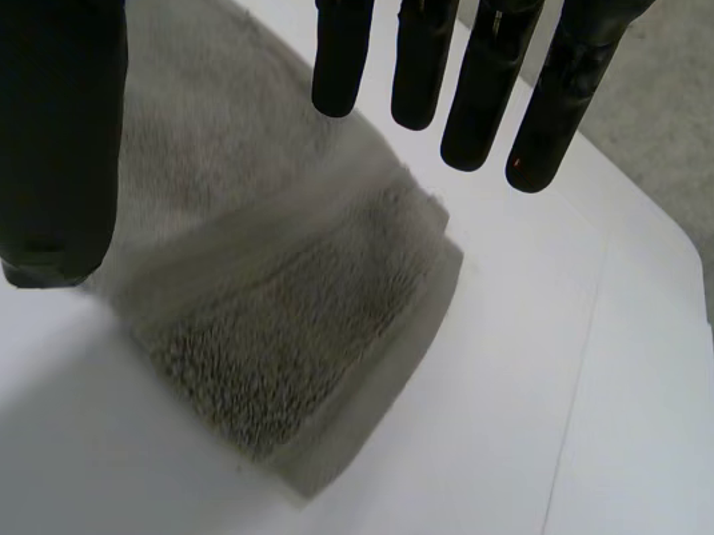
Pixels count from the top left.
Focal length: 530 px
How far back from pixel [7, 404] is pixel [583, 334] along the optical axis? 20 centimeters.
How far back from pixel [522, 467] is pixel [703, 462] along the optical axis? 9 centimeters.
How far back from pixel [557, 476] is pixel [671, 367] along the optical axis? 13 centimeters.
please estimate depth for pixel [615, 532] The camera is 26 centimeters from pixel [615, 532].
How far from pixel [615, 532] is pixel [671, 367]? It's about 17 centimeters.
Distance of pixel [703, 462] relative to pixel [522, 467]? That's roughly 17 centimeters.
